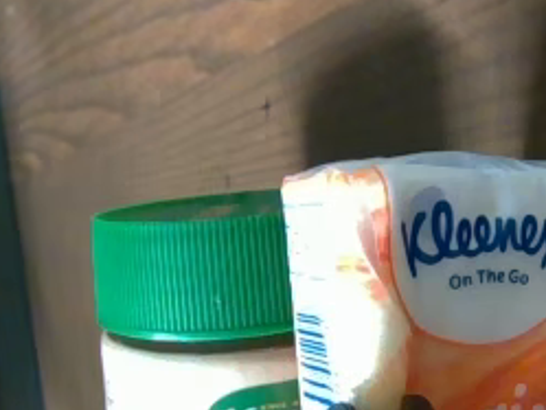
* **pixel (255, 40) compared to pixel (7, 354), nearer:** pixel (255, 40)
